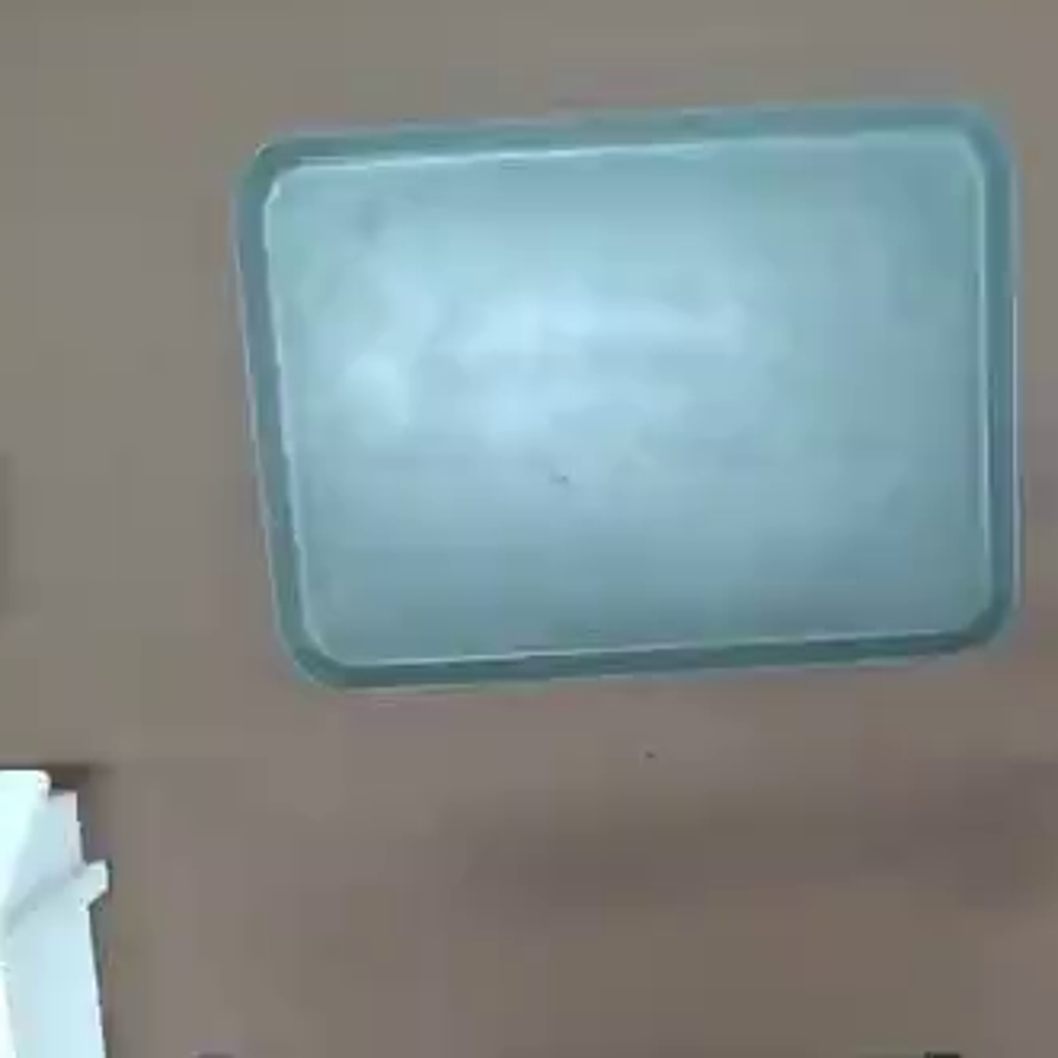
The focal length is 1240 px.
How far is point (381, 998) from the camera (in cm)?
62.5
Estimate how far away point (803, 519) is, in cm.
58.4
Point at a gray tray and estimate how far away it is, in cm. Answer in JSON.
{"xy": [634, 391], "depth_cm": 57.2}
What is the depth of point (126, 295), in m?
0.56
